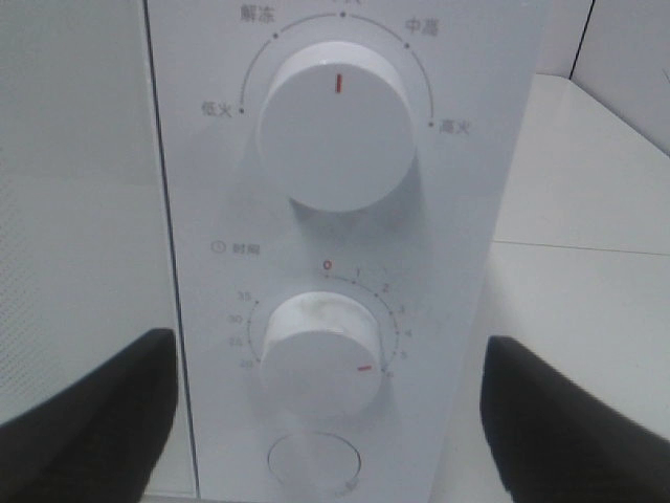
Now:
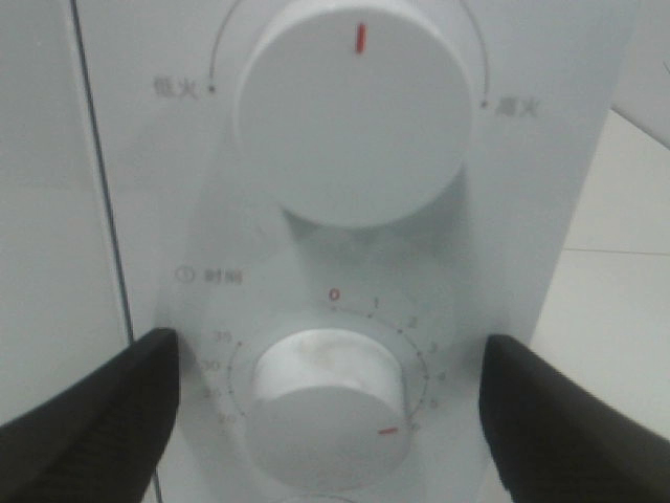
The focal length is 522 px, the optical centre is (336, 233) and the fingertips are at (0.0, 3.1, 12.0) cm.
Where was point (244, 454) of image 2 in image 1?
[258, 391]
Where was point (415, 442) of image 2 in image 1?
[389, 385]
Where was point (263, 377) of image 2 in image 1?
[273, 326]
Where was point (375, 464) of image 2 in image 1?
[355, 394]
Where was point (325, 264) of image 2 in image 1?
[320, 241]
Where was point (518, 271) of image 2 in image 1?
[463, 249]
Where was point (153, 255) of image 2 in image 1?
[196, 232]
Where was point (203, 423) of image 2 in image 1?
[228, 366]
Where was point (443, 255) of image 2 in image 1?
[406, 236]
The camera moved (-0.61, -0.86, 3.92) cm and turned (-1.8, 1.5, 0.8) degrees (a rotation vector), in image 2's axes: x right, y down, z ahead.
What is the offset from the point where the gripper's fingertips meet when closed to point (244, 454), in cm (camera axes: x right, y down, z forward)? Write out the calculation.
Same point in image 1: (258, 391)
Lens distortion: small
Corrected for the turn = (258, 391) rotated by (1.8, -1.5, -0.8) degrees = (247, 375)
Disparity in y = 375 - 454 = -79 px
Pixels from centre = 375 - 233 = 142 px
Depth = (focal length * move down - pixels from centre * move ahead) / disparity = (522 * (-0.86) - 142 * 3.92) / (-79) = (-448.92 - 556.64) / (-79) = -1005.56 / (-79) = 12.7 cm
Right of the camera = (x - centre x) * depth / focal length = (244 - 336) * 12.7 / 522 = -2.2 cm
Down from the camera = (y - centre y) * depth / focal length = (454 - 233) * 12.7 / 522 = 5.4 cm
From the fingertips = (right, down, depth) - fingertips = (-2.2, 5.4, 12.7) - (0.0, 3.1, 12.0) = (-2.2, 2.3, 0.7) cm
Between the fingers? no
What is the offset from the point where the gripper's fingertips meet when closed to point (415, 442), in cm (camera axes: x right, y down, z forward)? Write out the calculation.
Same point in image 1: (389, 385)
Lens distortion: small
Corrected for the turn = (389, 385) rotated by (1.8, -1.5, -0.8) degrees = (377, 366)
Disparity in y = 366 - 442 = -76 px
Pixels from centre = 366 - 233 = 133 px
Depth = (focal length * move down - pixels from centre * move ahead) / disparity = (522 * (-0.86) - 133 * 3.92) / (-76) = (-448.92 - 521.36) / (-76) = -970.28 / (-76) = 12.8 cm
Right of the camera = (x - centre x) * depth / focal length = (415 - 336) * 12.8 / 522 = 1.9 cm
Down from the camera = (y - centre y) * depth / focal length = (442 - 233) * 12.8 / 522 = 5.1 cm
From the fingertips = (right, down, depth) - fingertips = (1.9, 5.1, 12.8) - (0.0, 3.1, 12.0) = (1.9, 2.0, 0.8) cm
Between the fingers? no
